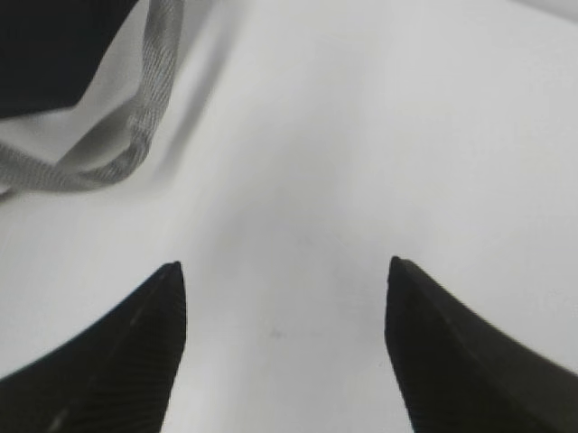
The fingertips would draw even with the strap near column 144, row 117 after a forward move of 206 millimetres.
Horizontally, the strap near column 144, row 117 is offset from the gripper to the left.
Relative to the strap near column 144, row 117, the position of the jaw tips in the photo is lower.
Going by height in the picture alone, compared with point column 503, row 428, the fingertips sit higher.
